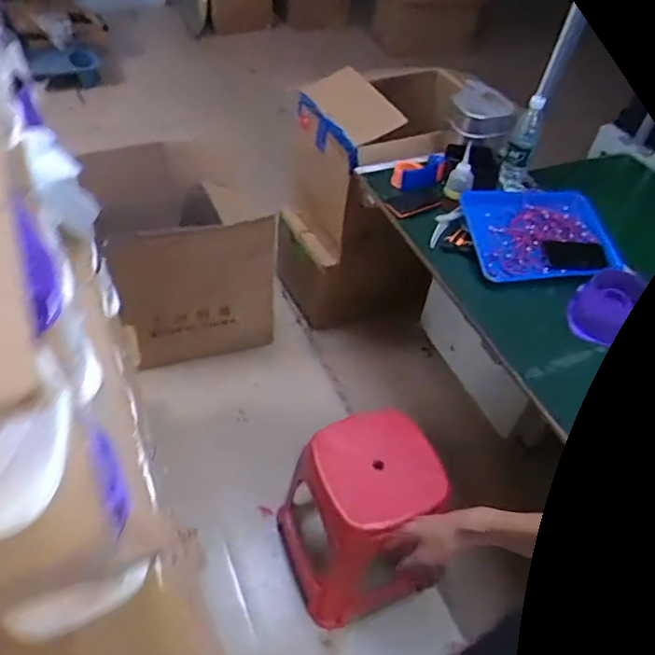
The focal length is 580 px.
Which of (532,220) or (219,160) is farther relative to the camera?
(219,160)

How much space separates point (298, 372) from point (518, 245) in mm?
813

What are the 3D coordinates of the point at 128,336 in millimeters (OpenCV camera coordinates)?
(-401, 18, 1163)

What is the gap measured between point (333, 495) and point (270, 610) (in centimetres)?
42.9

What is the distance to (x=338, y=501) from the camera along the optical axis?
1172 millimetres

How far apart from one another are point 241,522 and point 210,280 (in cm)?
66.5

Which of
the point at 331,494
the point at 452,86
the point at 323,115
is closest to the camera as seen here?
the point at 331,494

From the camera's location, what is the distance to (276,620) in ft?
4.536

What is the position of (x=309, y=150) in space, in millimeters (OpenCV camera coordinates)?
(-51, -493, 1609)

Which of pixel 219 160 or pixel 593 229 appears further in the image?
pixel 219 160

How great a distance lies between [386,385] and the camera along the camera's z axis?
1.764m

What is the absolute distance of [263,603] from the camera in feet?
4.607

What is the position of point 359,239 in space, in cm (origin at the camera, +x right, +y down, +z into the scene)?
(9.6, -26.3, 171.9)

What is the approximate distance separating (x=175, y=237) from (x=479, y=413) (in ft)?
3.085

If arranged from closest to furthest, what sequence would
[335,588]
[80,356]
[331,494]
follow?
[80,356]
[331,494]
[335,588]

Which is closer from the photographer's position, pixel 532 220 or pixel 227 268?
pixel 532 220

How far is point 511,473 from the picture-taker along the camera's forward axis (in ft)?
5.021

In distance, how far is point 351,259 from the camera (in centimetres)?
179.2

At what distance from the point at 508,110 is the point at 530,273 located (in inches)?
17.15

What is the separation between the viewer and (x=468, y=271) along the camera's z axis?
3.910ft

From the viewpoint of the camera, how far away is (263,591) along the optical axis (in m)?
1.424

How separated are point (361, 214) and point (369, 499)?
80.0 centimetres

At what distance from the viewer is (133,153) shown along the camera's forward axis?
66.11 inches
